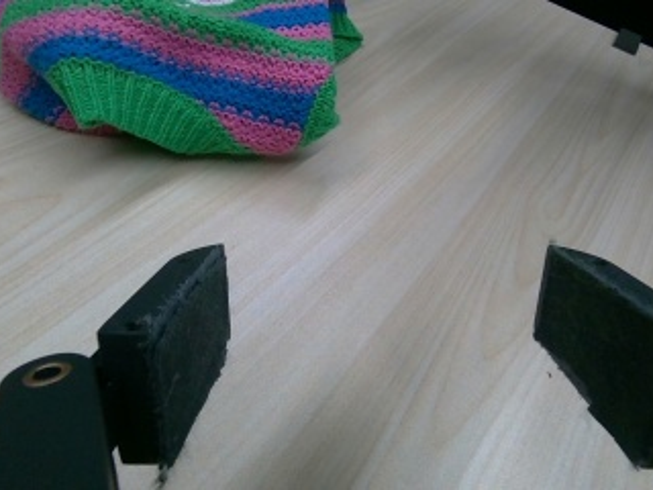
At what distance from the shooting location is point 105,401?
6.4 cm

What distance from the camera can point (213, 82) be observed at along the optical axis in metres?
0.182

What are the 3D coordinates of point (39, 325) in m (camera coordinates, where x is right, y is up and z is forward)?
(-0.092, -0.026, 0.145)

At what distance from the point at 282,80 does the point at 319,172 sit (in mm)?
47

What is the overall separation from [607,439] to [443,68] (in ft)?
0.785

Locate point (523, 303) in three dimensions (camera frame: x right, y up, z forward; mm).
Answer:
(83, -24, 182)

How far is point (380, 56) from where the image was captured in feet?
0.959

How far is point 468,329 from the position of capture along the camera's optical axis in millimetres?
170

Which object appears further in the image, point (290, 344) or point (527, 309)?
point (527, 309)

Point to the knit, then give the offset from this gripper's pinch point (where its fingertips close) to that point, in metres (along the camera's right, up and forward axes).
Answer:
(178, 78), offset (-0.074, 0.074, 0.067)

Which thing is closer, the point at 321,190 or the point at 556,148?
the point at 321,190

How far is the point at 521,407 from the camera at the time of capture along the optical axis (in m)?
0.153

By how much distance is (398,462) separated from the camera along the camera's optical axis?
0.445 ft

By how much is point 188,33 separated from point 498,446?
0.188 metres

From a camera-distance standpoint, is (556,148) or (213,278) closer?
(213,278)

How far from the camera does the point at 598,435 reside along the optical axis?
15.1 centimetres

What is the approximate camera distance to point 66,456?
1.87 inches

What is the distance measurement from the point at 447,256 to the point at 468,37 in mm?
223
